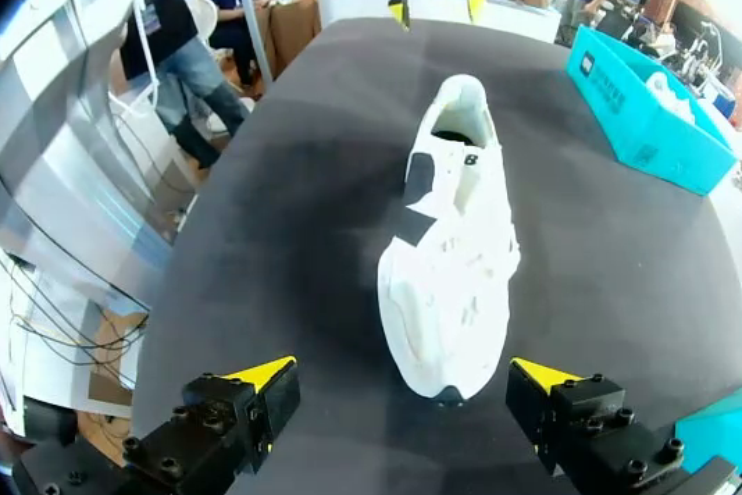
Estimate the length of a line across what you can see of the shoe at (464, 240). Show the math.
Physical span ≈ 10.0 cm
Edge pixels: (396, 228), (517, 250)
Span in pixels = √((517 - 396)² + (250 - 228)²) = 123 px
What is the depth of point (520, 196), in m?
0.33
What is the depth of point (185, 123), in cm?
99.7
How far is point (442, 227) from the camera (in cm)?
20.4
